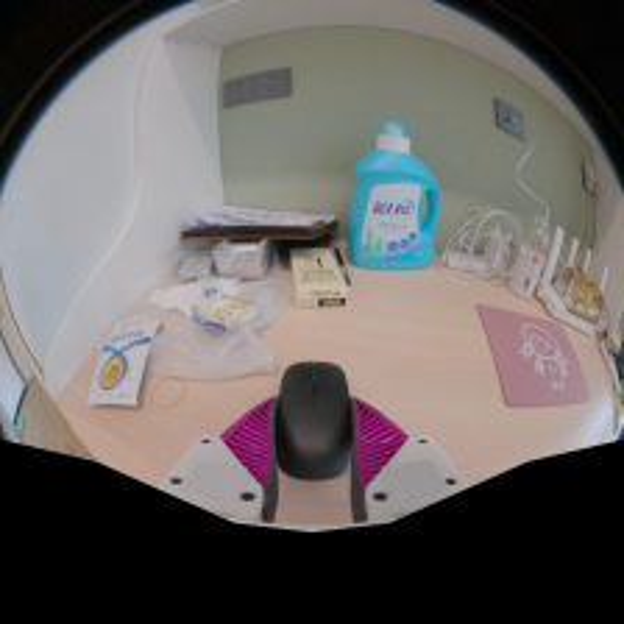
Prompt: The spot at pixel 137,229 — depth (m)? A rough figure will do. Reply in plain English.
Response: Around 0.33 meters.

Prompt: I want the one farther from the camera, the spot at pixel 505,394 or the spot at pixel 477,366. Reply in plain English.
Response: Probably the spot at pixel 477,366.

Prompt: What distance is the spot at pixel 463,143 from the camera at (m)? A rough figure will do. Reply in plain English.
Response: Somewhere near 0.34 meters.

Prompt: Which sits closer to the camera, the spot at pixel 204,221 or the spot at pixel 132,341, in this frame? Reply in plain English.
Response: It looks like the spot at pixel 132,341 is nearer.

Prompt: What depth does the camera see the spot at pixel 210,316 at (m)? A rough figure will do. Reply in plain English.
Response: Estimated at 0.27 meters.

